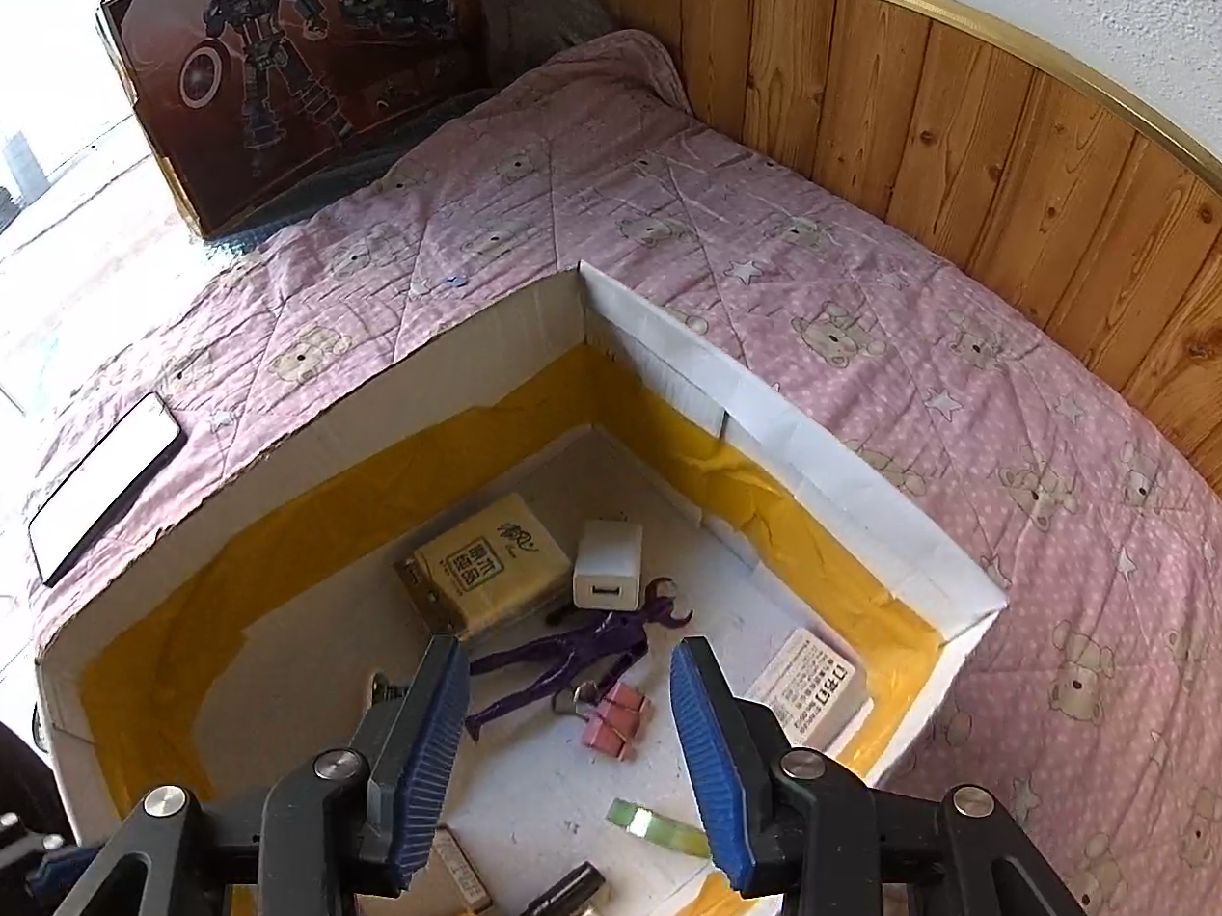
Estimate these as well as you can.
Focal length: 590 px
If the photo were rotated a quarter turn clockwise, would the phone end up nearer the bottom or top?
top
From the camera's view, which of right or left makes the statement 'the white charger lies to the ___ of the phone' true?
right
